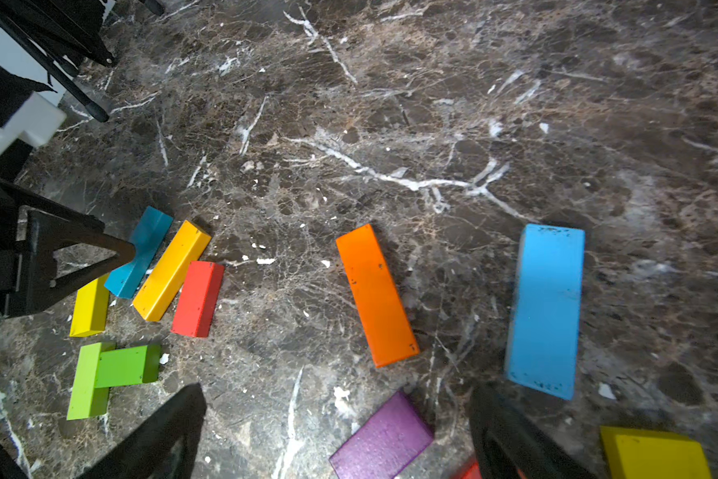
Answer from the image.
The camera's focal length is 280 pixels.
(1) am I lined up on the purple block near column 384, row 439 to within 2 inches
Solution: no
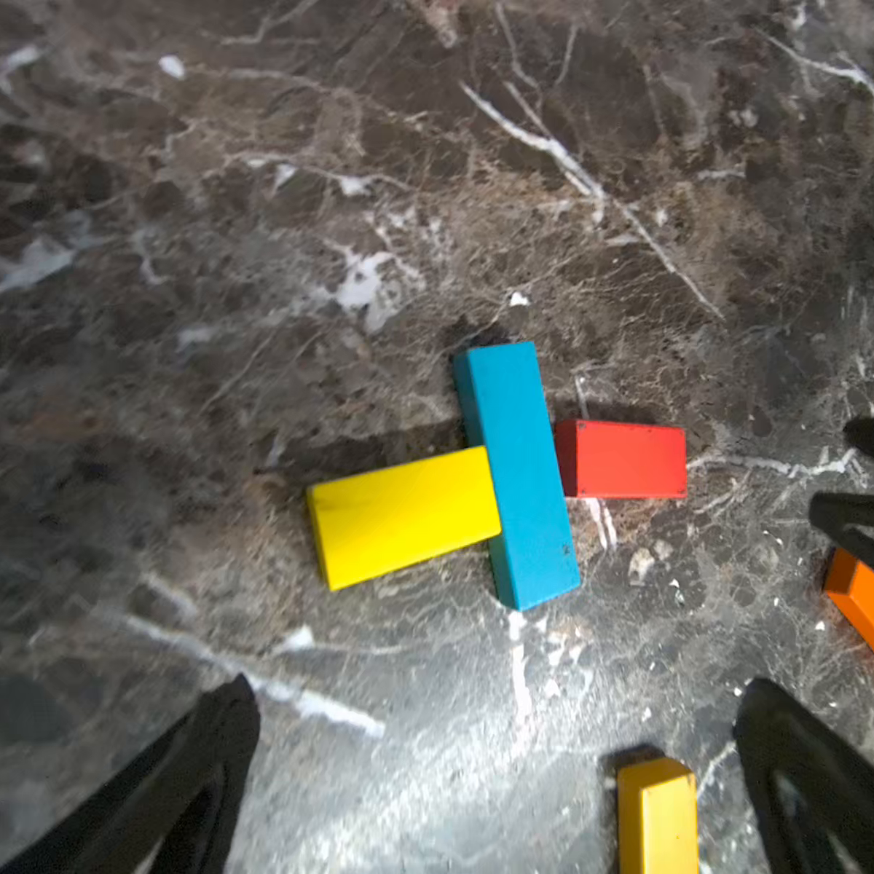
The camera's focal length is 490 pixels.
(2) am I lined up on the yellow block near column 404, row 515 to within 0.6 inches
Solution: no
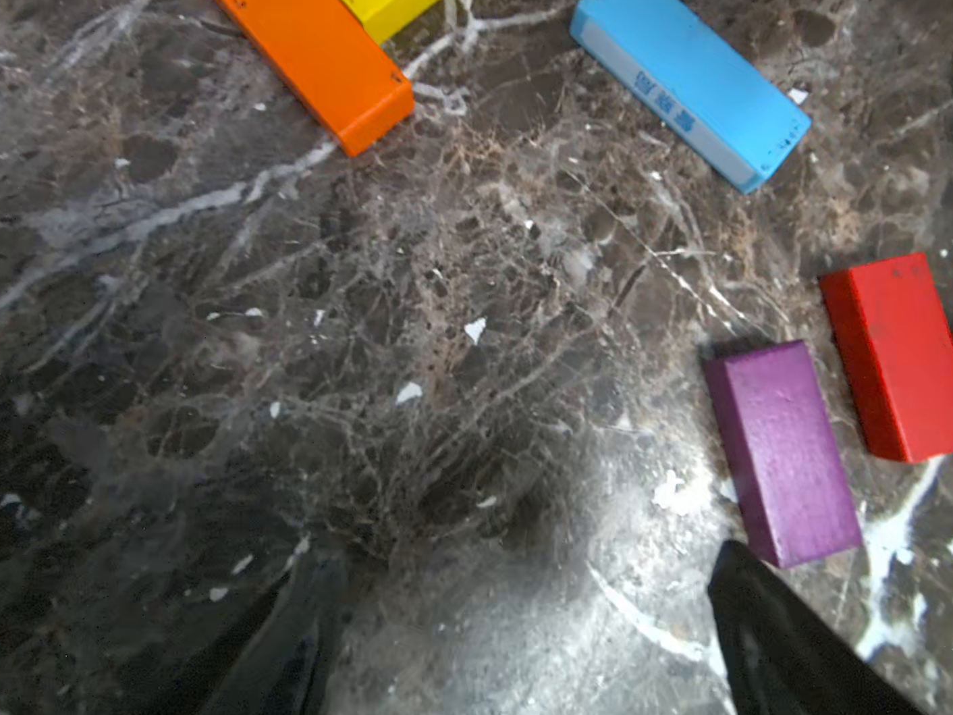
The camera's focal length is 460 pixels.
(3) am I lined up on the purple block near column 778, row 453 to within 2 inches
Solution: no
